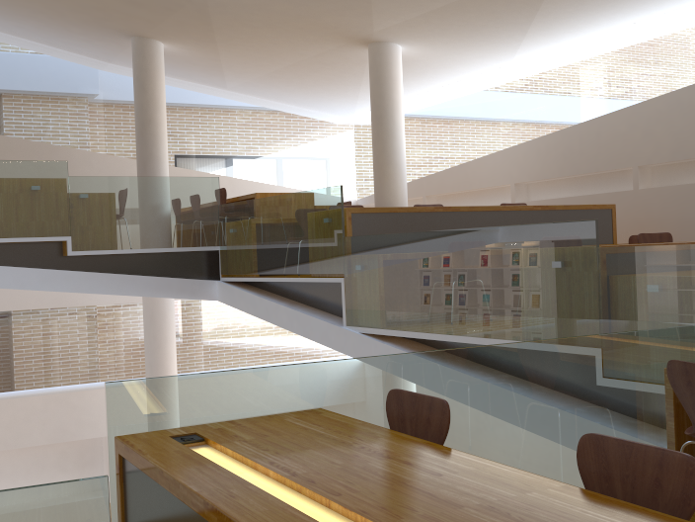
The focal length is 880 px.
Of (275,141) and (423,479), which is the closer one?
(423,479)

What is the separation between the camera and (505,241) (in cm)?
584

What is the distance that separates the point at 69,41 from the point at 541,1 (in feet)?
23.8

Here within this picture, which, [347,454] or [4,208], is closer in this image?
[347,454]

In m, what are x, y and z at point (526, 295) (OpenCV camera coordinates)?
(1.17, 0.22, 5.69)

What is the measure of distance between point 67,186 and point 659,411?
6745 mm

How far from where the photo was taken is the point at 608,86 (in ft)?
33.7

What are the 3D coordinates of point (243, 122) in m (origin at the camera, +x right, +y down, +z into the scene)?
(-1.76, -2.35, 14.89)

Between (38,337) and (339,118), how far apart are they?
632 cm

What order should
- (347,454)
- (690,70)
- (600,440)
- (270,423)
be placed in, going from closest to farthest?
1. (600,440)
2. (347,454)
3. (270,423)
4. (690,70)

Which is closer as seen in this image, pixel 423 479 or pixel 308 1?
pixel 423 479

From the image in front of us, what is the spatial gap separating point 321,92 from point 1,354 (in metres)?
6.30

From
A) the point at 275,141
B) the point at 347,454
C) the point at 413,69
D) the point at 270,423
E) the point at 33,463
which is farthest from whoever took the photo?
the point at 275,141

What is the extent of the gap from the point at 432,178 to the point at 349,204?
7.94 ft

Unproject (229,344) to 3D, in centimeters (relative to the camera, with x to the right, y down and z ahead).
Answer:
(-197, 140, 1473)

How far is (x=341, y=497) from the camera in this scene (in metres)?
2.06

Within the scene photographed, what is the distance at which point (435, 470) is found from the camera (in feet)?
7.46

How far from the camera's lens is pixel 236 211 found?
9333mm

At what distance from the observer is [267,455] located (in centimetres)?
254

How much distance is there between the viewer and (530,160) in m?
11.4

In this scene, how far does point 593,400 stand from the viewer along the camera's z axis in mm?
3819

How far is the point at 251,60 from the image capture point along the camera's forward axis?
1255 cm

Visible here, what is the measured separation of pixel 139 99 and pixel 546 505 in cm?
1099
